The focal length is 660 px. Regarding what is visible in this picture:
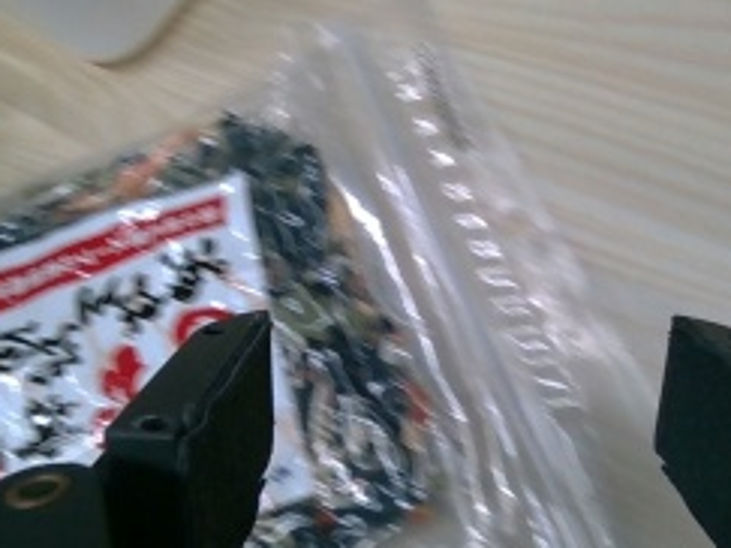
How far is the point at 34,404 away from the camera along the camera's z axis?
182 mm

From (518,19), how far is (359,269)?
0.10 m

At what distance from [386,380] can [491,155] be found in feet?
0.25

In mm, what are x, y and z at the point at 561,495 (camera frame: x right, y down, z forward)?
(47, 53, 151)

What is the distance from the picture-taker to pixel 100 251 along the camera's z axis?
0.20 metres

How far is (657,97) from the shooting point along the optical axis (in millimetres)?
188

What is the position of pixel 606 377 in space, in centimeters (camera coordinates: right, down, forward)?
(6.0, 2.6, 15.9)

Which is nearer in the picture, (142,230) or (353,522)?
(353,522)

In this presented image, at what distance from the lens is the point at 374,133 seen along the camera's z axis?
0.21 m

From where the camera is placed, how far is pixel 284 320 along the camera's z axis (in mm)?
174

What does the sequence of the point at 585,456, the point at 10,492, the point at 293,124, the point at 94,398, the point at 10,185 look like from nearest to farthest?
the point at 10,492
the point at 585,456
the point at 94,398
the point at 293,124
the point at 10,185

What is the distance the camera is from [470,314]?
175 millimetres

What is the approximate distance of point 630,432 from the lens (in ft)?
0.50

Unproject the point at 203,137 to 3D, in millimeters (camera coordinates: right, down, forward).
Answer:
(-52, -44, 217)

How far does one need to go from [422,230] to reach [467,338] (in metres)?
0.04

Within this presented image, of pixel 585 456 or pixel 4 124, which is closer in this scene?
pixel 585 456

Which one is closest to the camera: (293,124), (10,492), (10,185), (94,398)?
(10,492)

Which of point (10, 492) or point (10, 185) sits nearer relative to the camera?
point (10, 492)

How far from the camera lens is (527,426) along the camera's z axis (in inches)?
6.27

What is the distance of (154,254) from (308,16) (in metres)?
0.10

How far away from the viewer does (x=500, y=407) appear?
0.16 metres

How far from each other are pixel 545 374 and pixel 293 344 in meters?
0.07

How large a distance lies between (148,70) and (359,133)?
0.09 m
